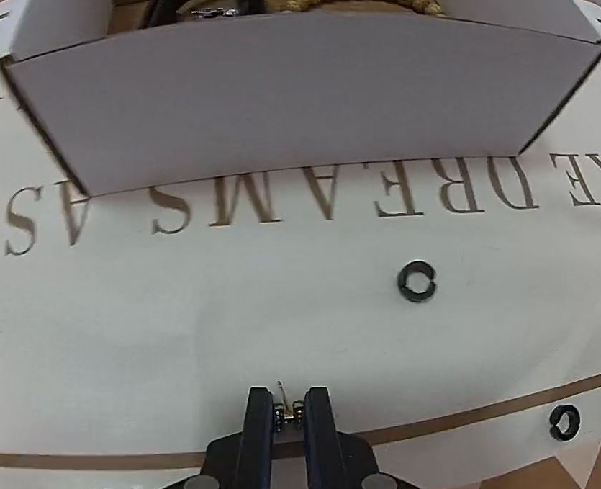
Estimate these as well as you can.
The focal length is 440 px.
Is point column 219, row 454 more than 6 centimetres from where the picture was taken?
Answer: Yes
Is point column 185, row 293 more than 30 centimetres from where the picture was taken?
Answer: No
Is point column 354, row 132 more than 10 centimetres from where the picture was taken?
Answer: Yes
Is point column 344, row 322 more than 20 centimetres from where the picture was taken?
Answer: No
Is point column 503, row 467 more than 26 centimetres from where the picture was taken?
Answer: No
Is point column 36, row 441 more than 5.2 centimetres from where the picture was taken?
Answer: Yes
